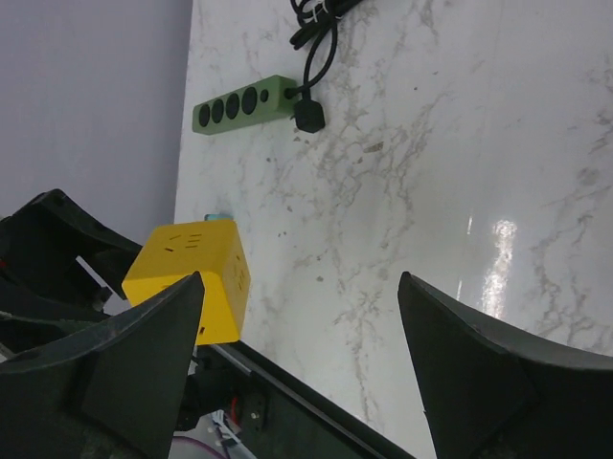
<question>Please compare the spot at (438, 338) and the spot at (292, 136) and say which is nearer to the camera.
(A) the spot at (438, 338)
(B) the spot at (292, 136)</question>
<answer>(A)</answer>
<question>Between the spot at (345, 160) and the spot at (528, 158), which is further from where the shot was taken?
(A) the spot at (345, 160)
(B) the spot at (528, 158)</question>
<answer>(A)</answer>
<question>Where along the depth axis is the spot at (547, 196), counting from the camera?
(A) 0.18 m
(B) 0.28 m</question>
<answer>(B)</answer>
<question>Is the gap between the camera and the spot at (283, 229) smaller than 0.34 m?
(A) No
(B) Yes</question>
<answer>(A)</answer>
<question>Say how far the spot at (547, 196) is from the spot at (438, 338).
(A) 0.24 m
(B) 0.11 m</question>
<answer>(A)</answer>
